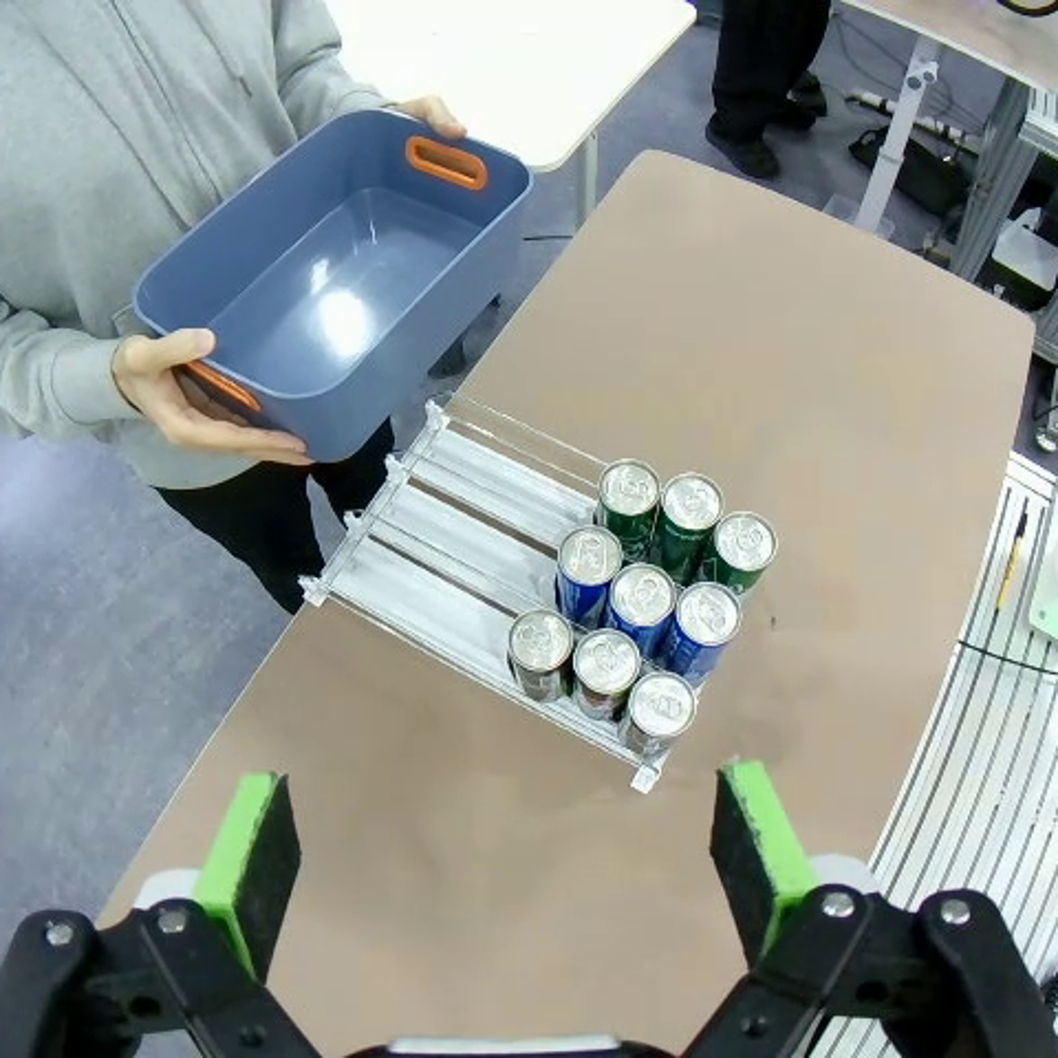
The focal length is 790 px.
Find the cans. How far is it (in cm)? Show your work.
Location: (642, 602)
Edges: (613, 581), (669, 628)
Size in pixels = sqrt((669 - 613)^2 + (628 - 581)^2) = 73 px
True size: about 5.6 cm
Depth = focal length * true size / size in pixels = 790 * 5.6 / 73 = 60.6 cm
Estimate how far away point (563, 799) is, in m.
0.681
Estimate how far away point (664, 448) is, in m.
0.816
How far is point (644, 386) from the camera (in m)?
0.849
